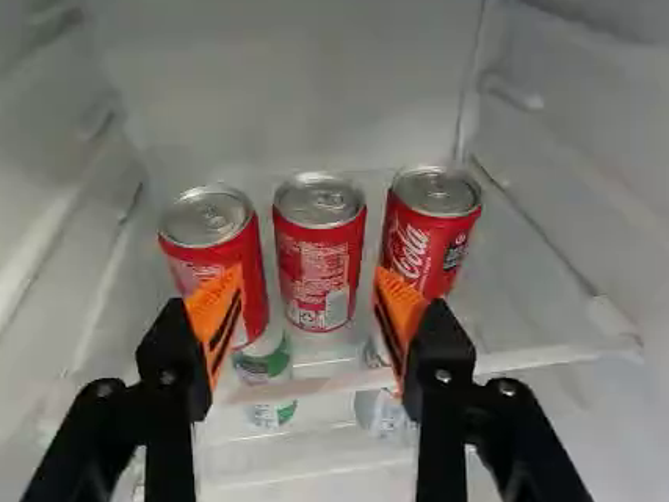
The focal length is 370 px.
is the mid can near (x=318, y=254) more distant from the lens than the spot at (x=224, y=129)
No
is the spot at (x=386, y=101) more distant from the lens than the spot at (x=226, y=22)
Yes
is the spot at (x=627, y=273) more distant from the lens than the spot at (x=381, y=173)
No
